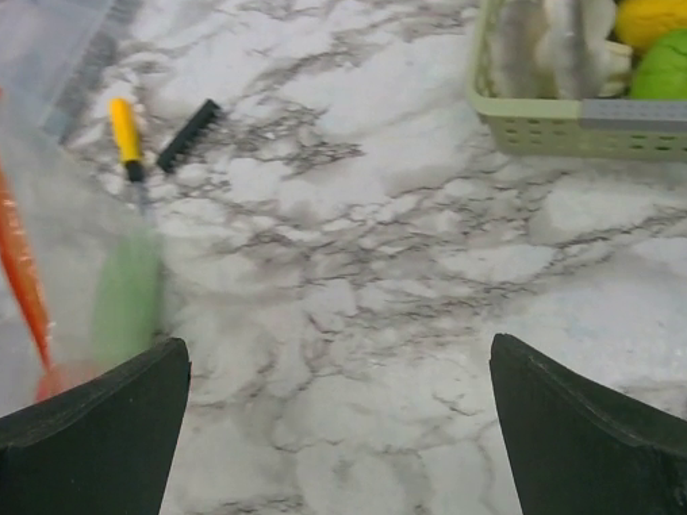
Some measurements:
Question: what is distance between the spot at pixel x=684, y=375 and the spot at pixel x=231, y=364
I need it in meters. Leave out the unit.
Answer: 0.309

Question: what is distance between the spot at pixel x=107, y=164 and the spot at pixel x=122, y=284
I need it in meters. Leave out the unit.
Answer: 0.160

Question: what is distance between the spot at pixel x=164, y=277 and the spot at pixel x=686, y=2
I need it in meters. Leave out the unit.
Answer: 0.424

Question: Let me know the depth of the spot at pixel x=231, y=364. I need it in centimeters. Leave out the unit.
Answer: 41.5

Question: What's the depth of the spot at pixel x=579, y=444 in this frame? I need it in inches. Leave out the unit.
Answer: 3.4

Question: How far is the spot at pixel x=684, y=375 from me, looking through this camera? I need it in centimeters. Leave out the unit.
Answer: 29.7

